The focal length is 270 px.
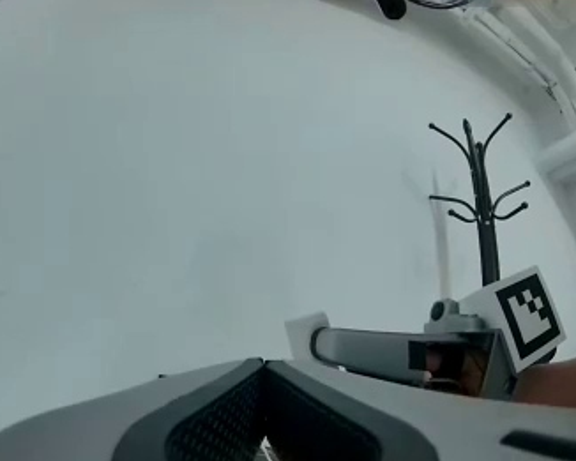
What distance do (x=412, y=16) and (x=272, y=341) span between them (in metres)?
2.212

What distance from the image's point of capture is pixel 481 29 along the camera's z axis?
129.3 centimetres

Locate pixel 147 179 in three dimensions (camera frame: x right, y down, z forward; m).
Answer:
(-0.395, -0.146, 0.686)

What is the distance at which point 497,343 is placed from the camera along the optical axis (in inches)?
5.86

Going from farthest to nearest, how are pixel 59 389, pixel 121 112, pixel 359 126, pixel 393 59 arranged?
pixel 393 59
pixel 359 126
pixel 121 112
pixel 59 389

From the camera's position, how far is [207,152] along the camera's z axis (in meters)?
0.762

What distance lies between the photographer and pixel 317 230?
31.17 inches

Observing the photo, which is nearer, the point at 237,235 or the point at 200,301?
the point at 200,301

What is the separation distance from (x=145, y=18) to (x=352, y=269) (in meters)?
1.290

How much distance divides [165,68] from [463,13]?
1.752m

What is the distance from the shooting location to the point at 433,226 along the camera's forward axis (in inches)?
37.15

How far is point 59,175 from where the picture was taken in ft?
1.995

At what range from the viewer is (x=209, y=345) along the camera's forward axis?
0.616m

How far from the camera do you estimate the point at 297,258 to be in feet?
2.457

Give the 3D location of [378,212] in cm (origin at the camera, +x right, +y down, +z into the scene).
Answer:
(30.8, -6.0, 88.1)

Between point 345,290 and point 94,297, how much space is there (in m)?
0.682

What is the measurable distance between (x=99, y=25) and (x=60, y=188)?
774 mm

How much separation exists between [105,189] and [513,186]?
185.4cm

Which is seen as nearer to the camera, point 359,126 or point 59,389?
point 59,389

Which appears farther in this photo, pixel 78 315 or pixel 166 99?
pixel 166 99

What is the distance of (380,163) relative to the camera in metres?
0.950

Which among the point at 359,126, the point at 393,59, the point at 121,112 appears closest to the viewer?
the point at 121,112

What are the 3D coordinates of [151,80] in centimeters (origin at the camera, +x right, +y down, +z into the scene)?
(-46.6, -52.4, 78.1)
